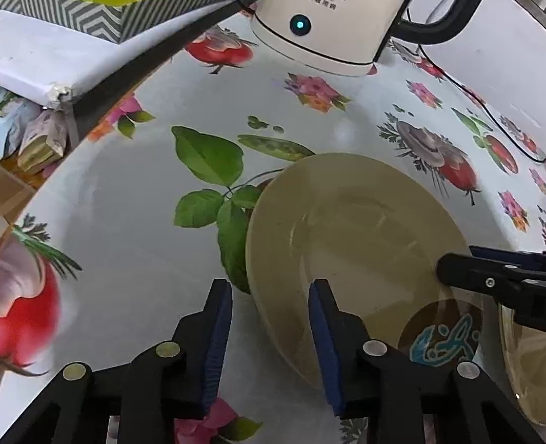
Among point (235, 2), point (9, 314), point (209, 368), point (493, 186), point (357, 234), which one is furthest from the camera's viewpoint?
point (235, 2)

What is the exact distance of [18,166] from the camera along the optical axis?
397 millimetres

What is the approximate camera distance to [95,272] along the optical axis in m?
0.125

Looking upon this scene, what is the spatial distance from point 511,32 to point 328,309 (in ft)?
2.138

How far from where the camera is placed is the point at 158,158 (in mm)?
166

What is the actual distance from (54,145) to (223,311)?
464 mm

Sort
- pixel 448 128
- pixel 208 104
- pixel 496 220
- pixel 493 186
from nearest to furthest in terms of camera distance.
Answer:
pixel 208 104
pixel 496 220
pixel 493 186
pixel 448 128

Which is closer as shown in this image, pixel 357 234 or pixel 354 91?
pixel 357 234

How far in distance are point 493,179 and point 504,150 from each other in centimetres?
12.0

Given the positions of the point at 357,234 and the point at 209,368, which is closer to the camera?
the point at 209,368

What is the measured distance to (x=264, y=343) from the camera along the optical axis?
13.4cm

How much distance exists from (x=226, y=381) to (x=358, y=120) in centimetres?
21.6

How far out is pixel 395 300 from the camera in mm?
158

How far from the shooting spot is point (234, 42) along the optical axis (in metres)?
0.260

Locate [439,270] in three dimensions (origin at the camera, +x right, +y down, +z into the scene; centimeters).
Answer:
(9.9, 3.0, 16.8)

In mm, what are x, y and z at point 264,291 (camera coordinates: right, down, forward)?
(-4, 29, 129)

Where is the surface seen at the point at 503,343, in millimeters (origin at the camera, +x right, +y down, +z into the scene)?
(145, 78, 149)

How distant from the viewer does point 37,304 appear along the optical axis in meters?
0.108

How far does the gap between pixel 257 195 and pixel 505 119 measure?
0.517 metres

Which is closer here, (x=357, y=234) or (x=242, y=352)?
(x=242, y=352)

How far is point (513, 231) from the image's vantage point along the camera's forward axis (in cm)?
24.7

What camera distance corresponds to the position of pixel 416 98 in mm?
322

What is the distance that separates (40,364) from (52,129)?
1.471ft
